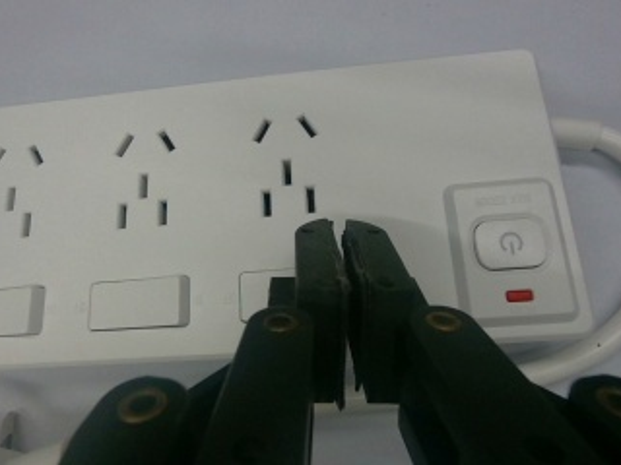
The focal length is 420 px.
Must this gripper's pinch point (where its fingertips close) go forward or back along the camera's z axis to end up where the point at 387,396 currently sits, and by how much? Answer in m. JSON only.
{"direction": "back", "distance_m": 0.037}

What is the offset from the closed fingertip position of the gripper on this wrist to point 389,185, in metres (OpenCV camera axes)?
(0.016, -0.020, 0.007)

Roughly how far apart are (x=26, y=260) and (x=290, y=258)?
3.16 inches

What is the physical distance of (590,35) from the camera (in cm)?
15.4

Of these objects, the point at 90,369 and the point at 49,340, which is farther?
the point at 90,369

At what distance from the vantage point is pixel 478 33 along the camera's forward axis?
0.16 m

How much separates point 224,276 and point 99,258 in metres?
0.04

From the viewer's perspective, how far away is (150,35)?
0.561 feet

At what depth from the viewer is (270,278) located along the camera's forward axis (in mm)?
109

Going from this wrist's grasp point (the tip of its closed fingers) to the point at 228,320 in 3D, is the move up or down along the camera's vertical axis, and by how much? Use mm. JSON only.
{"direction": "down", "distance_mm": 18}

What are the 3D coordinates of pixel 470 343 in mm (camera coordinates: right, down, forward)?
(24, 17, 65)

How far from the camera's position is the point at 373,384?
0.07m

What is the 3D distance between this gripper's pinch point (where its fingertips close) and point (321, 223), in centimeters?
1.0

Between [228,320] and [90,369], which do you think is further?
[90,369]

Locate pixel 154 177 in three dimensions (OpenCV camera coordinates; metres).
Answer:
(-0.048, -0.017, 0.127)

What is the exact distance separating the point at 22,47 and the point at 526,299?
0.700ft

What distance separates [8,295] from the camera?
121 millimetres

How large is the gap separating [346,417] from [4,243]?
0.12m

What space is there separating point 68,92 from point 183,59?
49 millimetres

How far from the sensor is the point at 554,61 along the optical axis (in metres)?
0.15

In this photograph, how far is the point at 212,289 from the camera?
0.12 meters

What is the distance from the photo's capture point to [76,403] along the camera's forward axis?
0.14 meters

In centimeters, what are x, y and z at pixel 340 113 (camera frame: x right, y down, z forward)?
(0.9, -3.6, 12.7)

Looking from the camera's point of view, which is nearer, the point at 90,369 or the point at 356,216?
the point at 356,216

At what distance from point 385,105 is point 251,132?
0.04m
